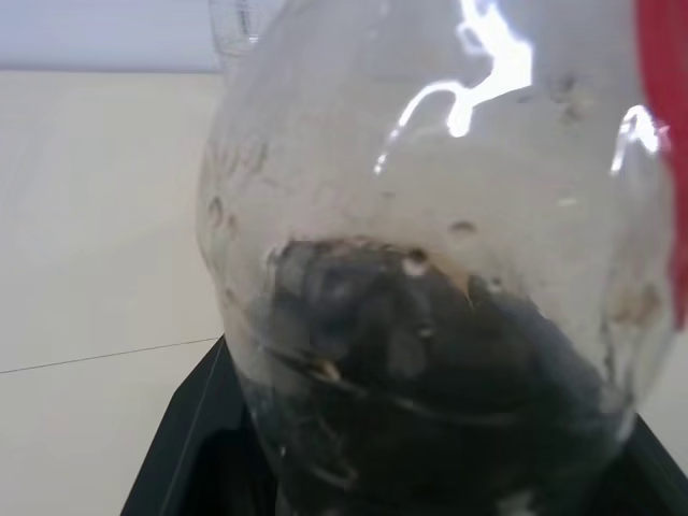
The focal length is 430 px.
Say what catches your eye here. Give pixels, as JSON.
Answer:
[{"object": "bottle", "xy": [430, 268]}]

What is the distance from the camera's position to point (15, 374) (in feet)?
0.494

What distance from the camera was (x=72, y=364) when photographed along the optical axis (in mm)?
155
